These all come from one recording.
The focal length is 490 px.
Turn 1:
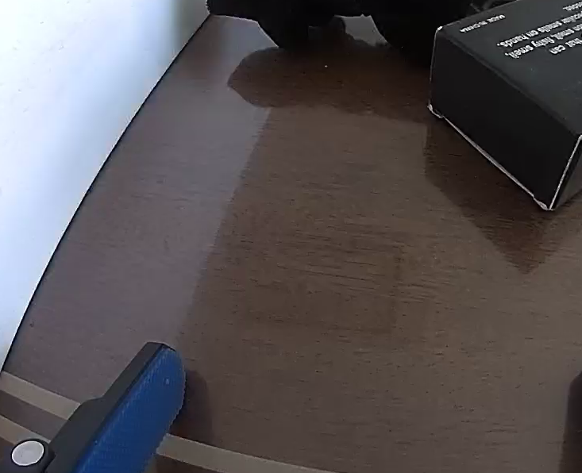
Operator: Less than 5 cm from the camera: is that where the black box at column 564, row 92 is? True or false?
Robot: False
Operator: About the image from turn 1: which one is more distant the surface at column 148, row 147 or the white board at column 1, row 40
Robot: The surface at column 148, row 147
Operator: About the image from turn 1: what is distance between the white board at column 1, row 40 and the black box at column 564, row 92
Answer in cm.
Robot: 15.5 cm
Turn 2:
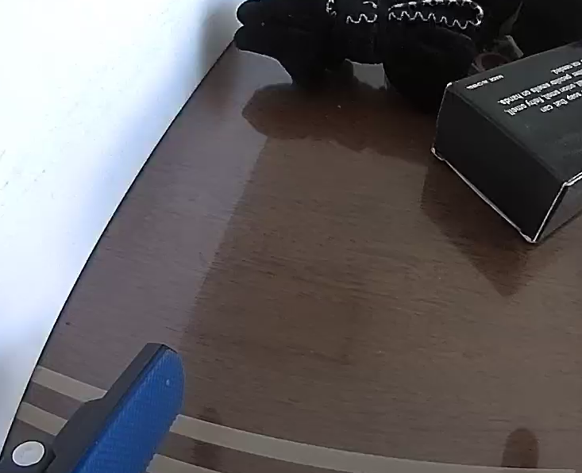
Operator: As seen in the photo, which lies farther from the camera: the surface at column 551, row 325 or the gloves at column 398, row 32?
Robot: The gloves at column 398, row 32
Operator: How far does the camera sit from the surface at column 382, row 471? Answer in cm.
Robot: 12.0 cm
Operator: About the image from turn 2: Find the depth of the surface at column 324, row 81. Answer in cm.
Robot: 22.5 cm
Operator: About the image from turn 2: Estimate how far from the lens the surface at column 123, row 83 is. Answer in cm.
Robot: 16.4 cm
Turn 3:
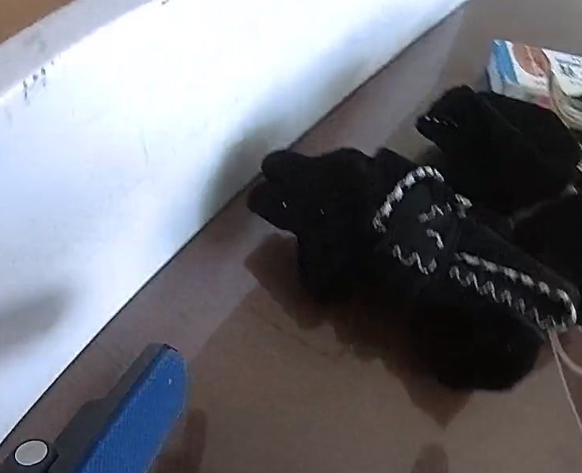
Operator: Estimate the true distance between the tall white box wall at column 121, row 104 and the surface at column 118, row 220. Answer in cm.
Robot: 3.7 cm
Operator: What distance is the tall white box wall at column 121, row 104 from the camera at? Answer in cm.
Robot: 9.7 cm
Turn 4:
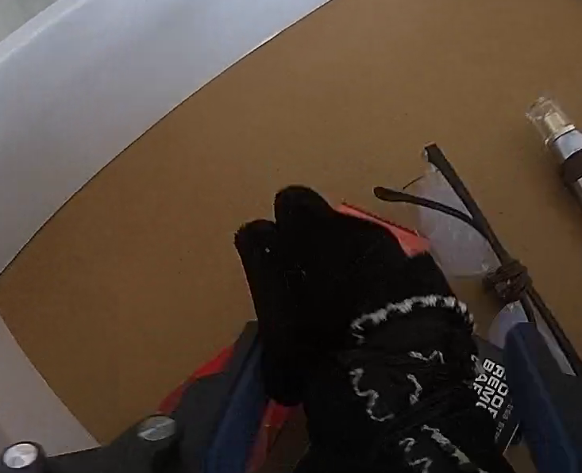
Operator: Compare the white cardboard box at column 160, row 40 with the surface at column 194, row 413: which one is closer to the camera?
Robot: The surface at column 194, row 413
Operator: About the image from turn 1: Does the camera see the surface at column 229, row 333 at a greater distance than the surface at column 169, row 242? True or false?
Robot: False
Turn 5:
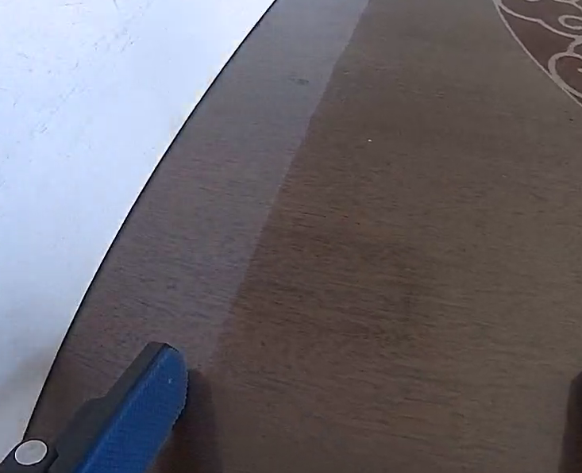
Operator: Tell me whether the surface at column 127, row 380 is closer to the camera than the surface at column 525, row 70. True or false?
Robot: True
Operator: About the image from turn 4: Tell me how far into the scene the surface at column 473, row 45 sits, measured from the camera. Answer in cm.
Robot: 27.7 cm
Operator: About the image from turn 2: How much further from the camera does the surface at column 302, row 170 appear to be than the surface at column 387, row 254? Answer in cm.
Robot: 2.7 cm
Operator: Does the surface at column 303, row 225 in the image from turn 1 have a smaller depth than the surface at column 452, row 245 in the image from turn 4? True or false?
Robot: True
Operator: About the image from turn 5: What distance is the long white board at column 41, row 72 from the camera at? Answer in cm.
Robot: 10.6 cm
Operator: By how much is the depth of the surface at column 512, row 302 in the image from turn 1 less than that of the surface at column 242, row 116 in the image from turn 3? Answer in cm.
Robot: 3.0 cm
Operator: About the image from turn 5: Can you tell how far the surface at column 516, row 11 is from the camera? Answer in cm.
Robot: 19.4 cm
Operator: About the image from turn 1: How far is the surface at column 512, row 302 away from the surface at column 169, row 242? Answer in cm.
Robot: 10.2 cm
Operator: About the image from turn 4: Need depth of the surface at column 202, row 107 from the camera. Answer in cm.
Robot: 26.1 cm
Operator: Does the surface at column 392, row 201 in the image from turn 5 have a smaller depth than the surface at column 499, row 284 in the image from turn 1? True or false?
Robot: False
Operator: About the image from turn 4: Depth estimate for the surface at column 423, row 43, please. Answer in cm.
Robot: 27.9 cm
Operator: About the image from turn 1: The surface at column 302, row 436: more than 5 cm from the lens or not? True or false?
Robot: True
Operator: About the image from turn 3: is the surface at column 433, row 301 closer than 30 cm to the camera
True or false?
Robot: True
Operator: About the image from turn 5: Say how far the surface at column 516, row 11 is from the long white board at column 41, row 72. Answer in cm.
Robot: 20.0 cm
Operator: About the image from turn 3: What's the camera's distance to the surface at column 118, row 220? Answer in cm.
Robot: 12.5 cm
